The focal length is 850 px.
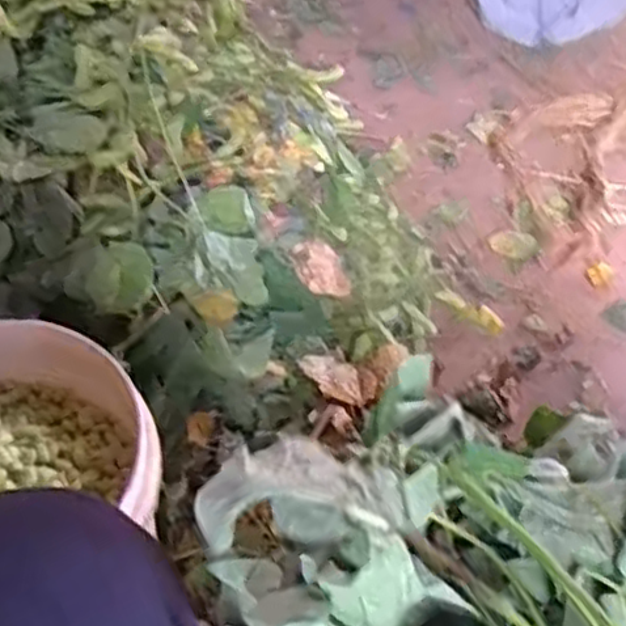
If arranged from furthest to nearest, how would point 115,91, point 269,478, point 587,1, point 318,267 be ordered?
point 587,1 → point 318,267 → point 115,91 → point 269,478

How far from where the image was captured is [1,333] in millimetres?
619

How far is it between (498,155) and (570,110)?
0.15 meters

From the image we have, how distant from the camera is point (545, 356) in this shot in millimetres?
926

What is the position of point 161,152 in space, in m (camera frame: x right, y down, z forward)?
(-0.137, -0.146, 0.774)

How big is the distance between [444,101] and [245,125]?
549mm

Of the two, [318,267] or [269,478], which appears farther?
[318,267]

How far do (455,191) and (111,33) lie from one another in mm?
508

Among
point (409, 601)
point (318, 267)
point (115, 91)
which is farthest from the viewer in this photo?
point (318, 267)

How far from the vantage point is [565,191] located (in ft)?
3.62

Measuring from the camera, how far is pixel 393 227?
0.95 m

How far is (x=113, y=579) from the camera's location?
11.53 inches

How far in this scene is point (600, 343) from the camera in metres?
0.95

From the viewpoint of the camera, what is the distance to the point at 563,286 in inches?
39.51

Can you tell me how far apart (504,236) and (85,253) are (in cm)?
53.5

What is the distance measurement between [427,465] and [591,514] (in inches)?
2.95

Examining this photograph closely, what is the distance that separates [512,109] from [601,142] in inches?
5.53

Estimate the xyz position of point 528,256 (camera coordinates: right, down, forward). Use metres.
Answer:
(0.264, -0.070, 1.039)

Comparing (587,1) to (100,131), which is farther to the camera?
(587,1)

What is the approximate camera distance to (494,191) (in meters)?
1.12

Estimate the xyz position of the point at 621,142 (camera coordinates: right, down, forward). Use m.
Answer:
(0.442, -0.245, 1.211)

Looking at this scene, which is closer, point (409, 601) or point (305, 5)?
point (409, 601)

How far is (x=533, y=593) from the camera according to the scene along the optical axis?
39.0cm
